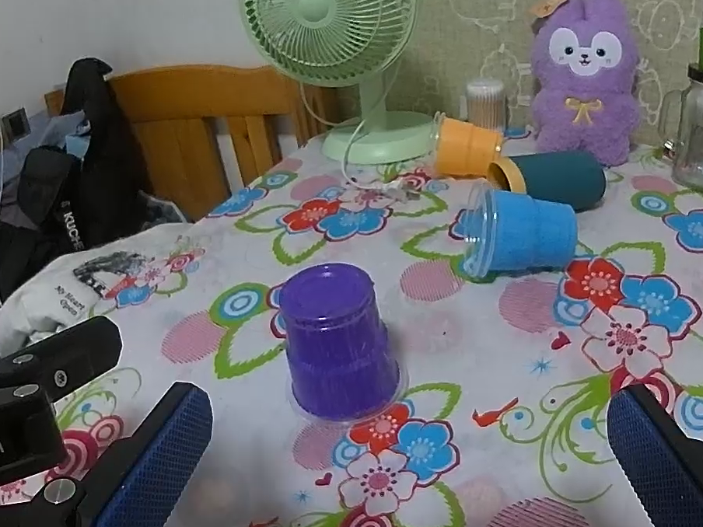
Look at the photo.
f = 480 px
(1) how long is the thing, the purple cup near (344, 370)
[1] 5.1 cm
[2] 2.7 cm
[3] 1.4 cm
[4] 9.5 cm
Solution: 4
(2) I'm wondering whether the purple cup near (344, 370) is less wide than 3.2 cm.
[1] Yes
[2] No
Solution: 2
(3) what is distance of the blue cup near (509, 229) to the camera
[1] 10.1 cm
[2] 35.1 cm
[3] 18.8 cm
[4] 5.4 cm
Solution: 2
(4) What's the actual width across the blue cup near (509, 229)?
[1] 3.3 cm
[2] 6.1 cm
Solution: 2
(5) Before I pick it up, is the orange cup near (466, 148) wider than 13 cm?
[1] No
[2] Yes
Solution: 1
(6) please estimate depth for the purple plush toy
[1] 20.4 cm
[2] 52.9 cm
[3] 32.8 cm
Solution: 2
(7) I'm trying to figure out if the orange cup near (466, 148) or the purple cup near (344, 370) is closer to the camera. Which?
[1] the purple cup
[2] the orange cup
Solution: 1
